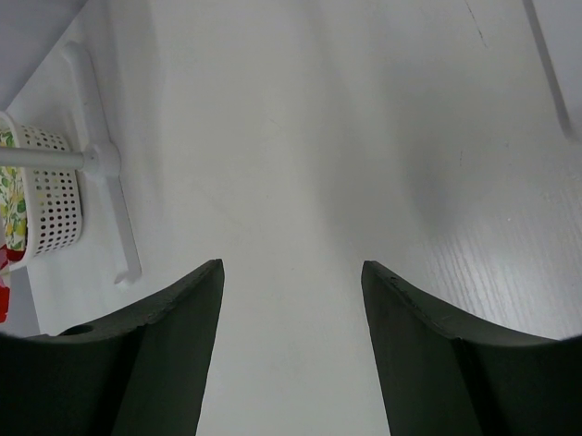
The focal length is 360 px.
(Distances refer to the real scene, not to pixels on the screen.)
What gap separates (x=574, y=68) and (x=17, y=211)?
0.71 meters

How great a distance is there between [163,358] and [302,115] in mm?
284

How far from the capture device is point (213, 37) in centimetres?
38.7

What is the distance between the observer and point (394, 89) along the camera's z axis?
0.929 feet

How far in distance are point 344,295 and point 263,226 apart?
10.8 centimetres

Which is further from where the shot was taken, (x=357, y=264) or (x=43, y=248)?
(x=43, y=248)

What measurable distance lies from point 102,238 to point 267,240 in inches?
12.91

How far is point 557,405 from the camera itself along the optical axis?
4.1 centimetres

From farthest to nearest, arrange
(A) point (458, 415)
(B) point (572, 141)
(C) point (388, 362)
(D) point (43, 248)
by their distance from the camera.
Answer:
(D) point (43, 248)
(B) point (572, 141)
(C) point (388, 362)
(A) point (458, 415)

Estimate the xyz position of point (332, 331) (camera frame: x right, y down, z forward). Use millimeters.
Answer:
(38, 107, 335)

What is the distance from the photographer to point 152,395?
76mm

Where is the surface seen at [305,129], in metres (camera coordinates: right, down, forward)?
(0.013, -0.083, 0.330)

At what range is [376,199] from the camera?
29.9 cm

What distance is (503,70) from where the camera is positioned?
0.797ft

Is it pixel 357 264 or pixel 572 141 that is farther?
pixel 357 264

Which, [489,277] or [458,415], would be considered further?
[489,277]

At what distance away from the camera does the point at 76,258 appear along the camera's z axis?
23.88 inches

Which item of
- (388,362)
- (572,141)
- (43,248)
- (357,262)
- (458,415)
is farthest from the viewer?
(43,248)

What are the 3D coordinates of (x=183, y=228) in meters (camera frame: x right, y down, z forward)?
(-0.134, 0.012, 0.439)

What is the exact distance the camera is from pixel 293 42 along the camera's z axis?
33.1 centimetres

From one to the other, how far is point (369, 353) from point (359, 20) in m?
0.29

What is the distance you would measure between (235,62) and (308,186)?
6.24 inches

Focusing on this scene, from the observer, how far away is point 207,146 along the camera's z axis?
403mm
